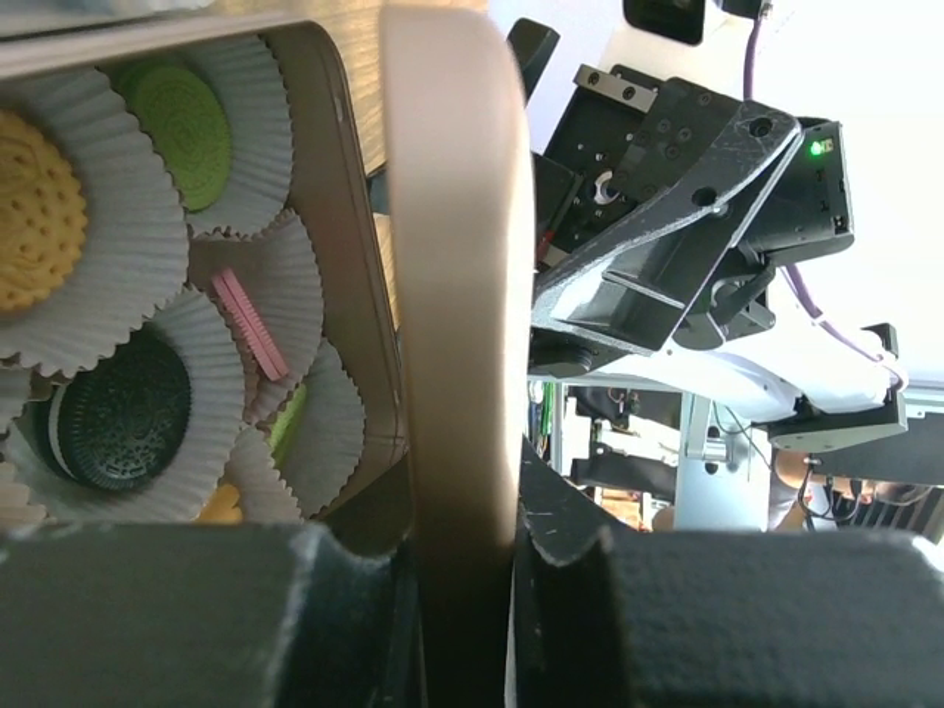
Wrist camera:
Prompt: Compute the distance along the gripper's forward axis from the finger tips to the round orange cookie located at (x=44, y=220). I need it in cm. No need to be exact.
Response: Looks like 4 centimeters.

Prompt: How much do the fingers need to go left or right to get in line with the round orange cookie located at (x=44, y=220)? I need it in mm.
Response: About 106 millimeters to the left.

